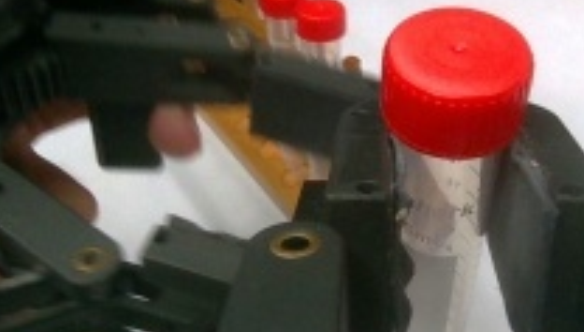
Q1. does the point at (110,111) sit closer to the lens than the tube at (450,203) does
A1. no

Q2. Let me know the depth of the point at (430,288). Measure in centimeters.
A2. approx. 9 cm

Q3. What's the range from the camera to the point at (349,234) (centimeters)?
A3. approx. 7 cm

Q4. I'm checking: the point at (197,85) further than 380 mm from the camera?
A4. no

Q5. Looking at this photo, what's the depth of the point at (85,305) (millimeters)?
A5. approx. 103 mm

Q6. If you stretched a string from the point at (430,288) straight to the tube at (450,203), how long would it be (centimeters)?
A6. approx. 2 cm

